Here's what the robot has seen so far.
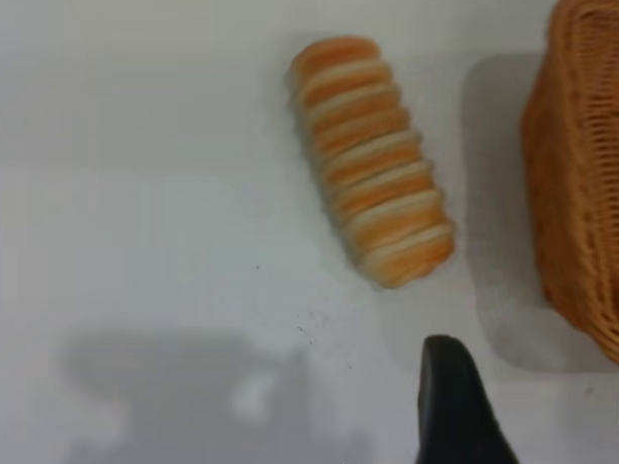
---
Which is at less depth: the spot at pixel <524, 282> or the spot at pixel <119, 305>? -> spot at pixel <119, 305>
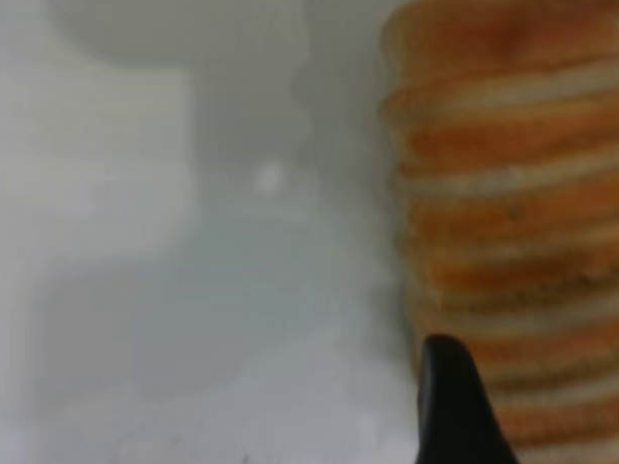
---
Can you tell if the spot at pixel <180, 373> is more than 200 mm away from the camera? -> No
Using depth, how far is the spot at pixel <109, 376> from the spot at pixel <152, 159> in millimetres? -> 45
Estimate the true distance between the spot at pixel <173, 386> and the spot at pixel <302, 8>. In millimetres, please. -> 81
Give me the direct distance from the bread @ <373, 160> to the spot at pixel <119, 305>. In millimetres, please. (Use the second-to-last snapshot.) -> 139
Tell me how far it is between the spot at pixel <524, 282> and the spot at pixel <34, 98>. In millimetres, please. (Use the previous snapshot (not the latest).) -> 272
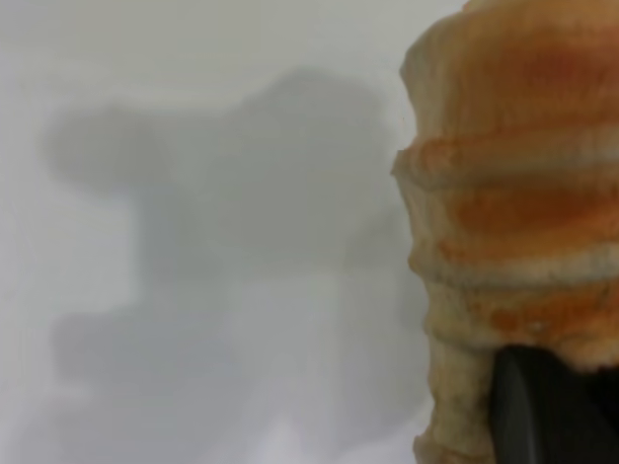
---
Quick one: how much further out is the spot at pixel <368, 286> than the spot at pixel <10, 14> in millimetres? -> 28
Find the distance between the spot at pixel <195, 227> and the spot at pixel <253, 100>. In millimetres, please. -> 45
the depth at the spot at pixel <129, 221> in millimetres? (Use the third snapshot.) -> 193
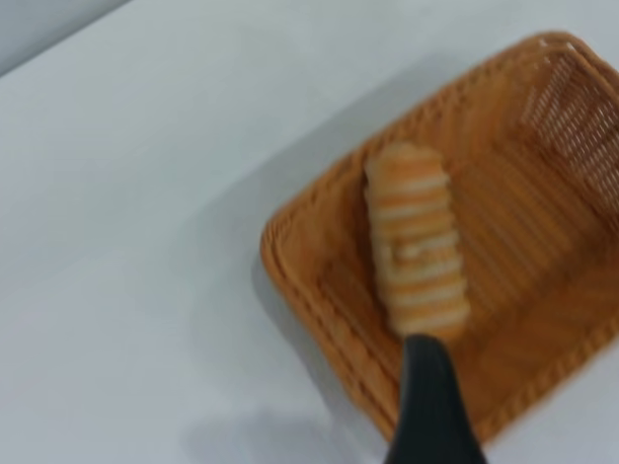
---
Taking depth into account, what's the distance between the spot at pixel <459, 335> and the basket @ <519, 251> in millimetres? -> 84
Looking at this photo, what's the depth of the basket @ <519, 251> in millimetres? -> 466
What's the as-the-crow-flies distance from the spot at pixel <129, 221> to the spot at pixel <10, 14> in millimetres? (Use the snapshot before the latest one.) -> 68
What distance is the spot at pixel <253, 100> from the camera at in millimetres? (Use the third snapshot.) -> 201
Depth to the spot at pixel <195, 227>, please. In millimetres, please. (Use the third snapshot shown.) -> 197
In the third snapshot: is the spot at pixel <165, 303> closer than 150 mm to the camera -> No
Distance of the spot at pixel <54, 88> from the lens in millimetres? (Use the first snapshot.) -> 315
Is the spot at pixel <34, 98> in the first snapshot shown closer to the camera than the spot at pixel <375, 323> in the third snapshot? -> No
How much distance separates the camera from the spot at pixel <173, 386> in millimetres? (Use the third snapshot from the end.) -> 130
